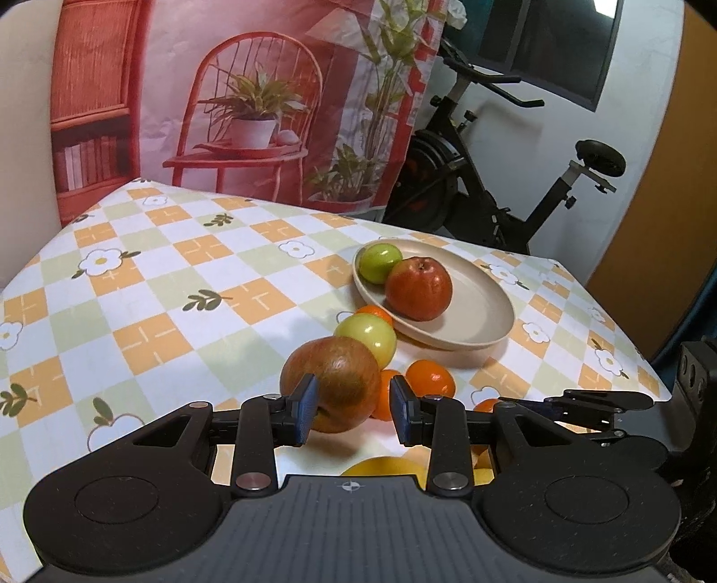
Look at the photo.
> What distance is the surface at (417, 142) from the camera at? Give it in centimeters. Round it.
I'd estimate 131 cm.
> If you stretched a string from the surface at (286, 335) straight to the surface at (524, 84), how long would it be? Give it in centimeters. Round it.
Estimated: 157 cm.
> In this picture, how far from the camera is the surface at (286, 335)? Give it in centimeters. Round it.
About 29 cm from the camera.
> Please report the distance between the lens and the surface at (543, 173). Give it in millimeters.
Close to 1230 mm.
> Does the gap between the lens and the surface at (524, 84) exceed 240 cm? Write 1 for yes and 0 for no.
0
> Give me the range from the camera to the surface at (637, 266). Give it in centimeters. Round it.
Approximately 66 cm.
